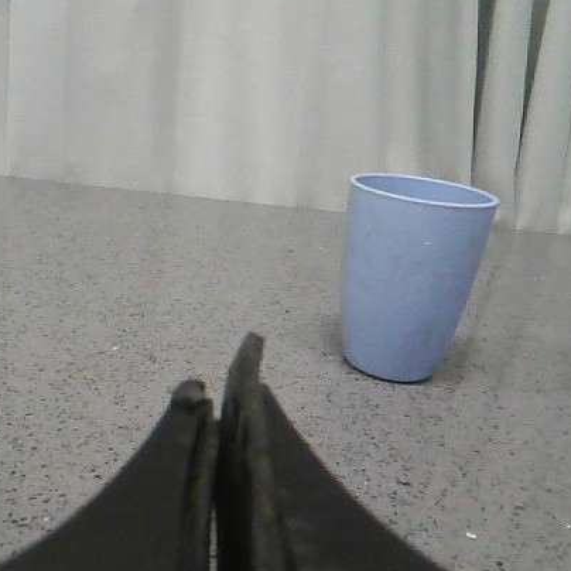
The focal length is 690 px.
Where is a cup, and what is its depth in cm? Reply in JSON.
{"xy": [416, 229], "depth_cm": 34.9}
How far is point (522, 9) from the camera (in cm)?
73.1
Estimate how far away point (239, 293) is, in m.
0.502
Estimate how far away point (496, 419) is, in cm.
36.4
